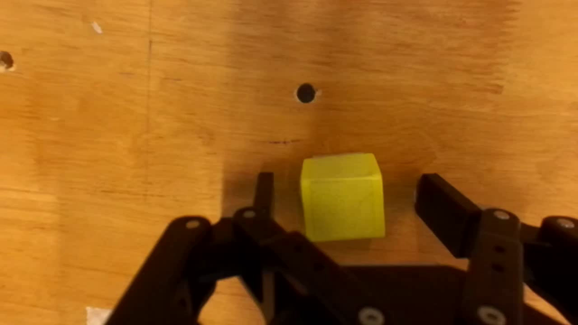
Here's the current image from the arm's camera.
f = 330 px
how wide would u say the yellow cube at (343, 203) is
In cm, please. 3.6
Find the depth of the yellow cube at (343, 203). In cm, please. 14.9
